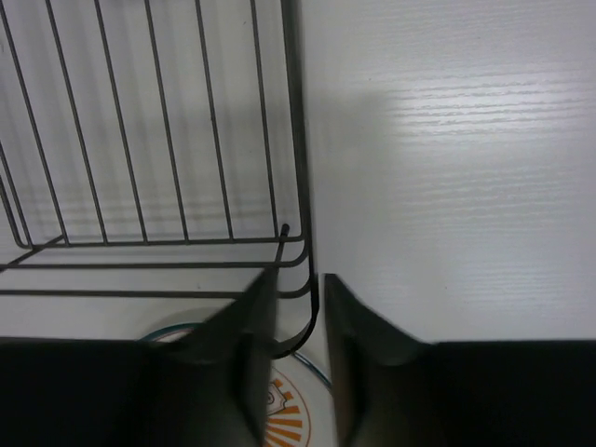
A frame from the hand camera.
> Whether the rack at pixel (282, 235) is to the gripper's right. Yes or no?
no
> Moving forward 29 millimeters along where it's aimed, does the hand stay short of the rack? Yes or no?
yes
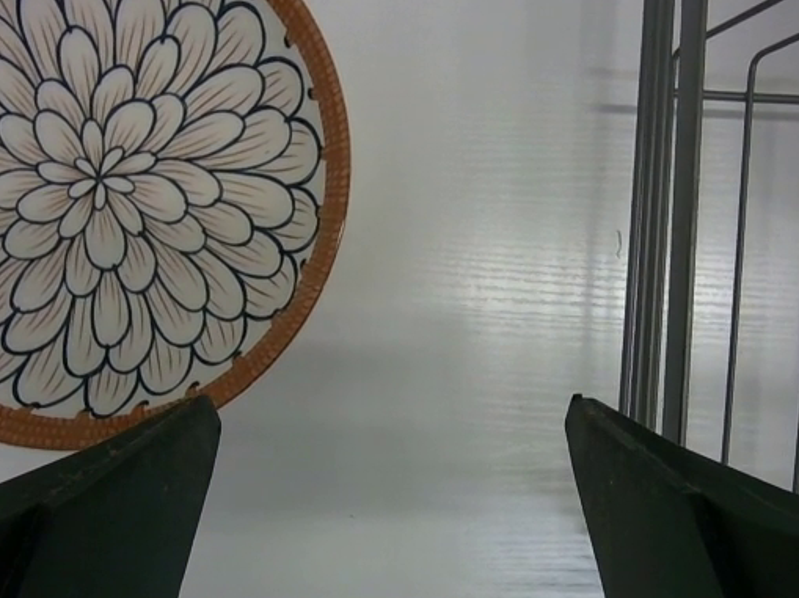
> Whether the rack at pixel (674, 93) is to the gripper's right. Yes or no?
yes
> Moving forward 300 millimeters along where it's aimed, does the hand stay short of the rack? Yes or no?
no
